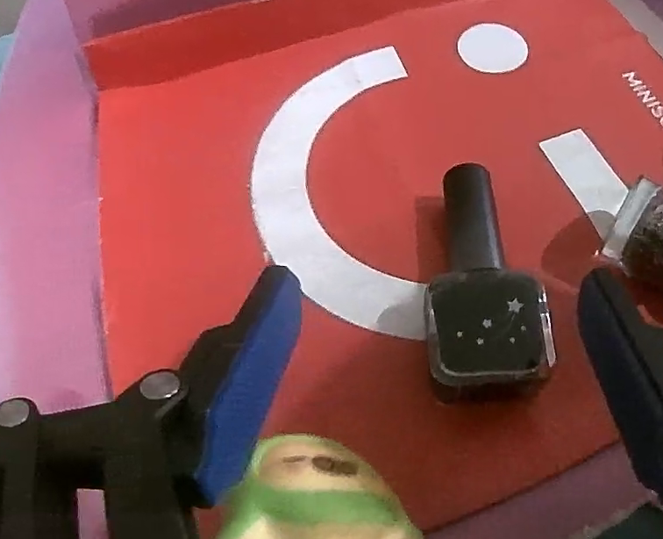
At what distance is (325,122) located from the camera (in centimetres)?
20.8

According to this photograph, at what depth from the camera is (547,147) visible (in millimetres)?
193

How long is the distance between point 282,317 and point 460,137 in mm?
121

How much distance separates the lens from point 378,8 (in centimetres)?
22.5

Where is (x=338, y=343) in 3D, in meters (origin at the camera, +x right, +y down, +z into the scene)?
(0.002, 0.023, 0.165)

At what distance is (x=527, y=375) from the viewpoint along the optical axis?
134mm

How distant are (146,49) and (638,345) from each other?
0.214 metres

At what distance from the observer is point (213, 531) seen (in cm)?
13.8

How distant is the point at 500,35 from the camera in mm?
221

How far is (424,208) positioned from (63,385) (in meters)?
0.131

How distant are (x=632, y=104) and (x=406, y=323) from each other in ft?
0.451

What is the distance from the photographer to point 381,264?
0.177m

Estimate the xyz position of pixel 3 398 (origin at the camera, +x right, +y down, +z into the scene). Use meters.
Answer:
(-0.077, 0.034, 0.108)

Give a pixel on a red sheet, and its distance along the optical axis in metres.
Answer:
[177, 193], 0.197 metres

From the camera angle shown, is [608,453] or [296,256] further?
[296,256]

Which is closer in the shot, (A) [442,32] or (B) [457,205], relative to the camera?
(B) [457,205]

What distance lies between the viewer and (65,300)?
0.154m

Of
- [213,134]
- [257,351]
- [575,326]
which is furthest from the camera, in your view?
[213,134]
